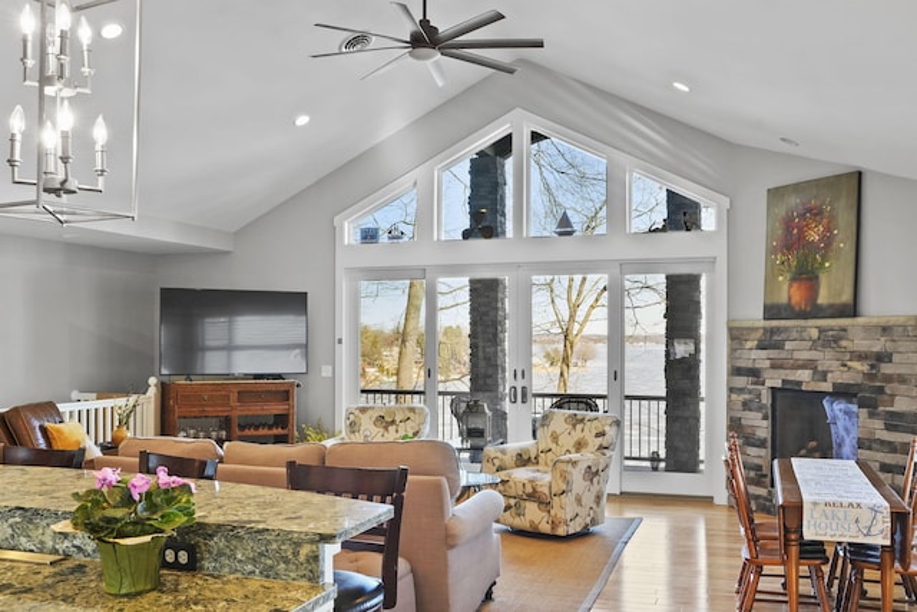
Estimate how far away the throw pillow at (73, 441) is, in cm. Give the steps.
Endpoints: (45, 432), (99, 449)
Physical size ≈ 37.4 cm
Size in pixels = √((99 - 45)² + (449 - 432)²) = 57 px
Focal length ≈ 880 px
Depth = focal length × physical size / size in pixels = 880 × 37.4 / 57 = 577.4 cm
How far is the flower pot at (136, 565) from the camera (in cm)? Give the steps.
Endpoints: (96, 542), (165, 542)
Physical size ≈ 15.8 cm
Size in pixels = 165 - 96 = 69 px
Depth = focal length × physical size / size in pixels = 880 × 15.8 / 69 = 201.5 cm
